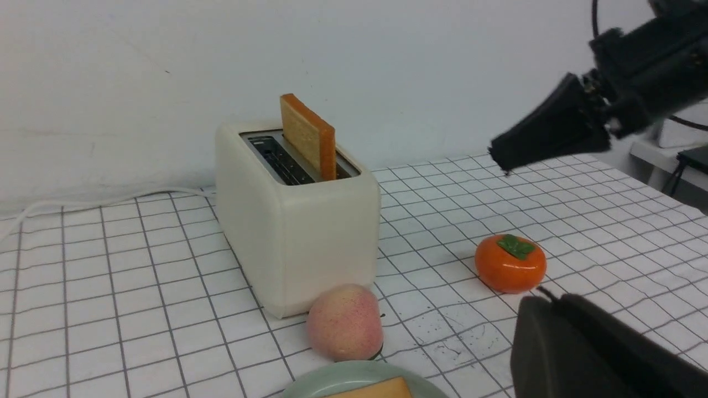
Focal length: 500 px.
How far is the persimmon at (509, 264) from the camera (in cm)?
59.9
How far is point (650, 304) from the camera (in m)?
0.651
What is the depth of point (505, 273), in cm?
61.2
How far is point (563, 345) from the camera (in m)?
0.093
